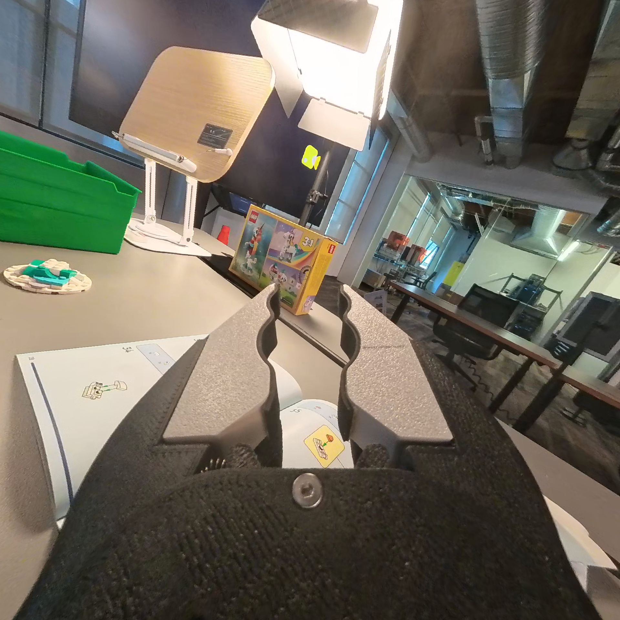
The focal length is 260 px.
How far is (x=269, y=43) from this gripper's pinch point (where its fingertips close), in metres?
0.56

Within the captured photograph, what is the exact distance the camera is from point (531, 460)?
12.32 inches

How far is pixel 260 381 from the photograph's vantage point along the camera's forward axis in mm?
78

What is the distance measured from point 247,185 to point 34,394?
182.9cm

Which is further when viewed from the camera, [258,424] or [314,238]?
[314,238]

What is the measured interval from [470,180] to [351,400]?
540.3 cm

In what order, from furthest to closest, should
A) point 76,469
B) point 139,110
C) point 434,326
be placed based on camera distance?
point 434,326 → point 139,110 → point 76,469

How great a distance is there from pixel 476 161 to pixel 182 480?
18.160 ft

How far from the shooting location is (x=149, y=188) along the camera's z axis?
0.59 meters

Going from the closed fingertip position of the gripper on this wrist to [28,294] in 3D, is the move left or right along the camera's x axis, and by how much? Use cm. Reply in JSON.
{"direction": "left", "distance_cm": 25.7}

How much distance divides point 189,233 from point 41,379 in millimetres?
455

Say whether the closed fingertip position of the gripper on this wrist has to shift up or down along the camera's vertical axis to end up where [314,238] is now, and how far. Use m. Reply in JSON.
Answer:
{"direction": "up", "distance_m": 0.104}

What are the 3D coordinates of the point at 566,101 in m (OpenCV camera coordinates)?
(2.865, -2.327, 2.908)

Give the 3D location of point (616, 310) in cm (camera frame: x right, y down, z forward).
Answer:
(157.3, 0.4, 133.3)

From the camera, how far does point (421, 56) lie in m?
3.08

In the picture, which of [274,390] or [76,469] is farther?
[76,469]

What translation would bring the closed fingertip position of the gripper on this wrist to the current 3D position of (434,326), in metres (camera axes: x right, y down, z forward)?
(1.287, 0.185, 2.536)

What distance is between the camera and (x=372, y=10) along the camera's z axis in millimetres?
370

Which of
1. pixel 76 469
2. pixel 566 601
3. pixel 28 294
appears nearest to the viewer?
pixel 566 601

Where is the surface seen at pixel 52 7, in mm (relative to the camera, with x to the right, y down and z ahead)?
(-1772, -2078, 1789)

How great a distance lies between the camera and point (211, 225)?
278.8 centimetres

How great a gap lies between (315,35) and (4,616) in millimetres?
589

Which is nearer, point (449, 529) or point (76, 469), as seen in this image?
point (449, 529)

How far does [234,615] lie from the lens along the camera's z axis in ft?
0.12

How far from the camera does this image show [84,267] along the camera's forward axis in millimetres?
324

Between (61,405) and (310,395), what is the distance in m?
0.19

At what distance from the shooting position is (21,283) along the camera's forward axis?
24.2 centimetres
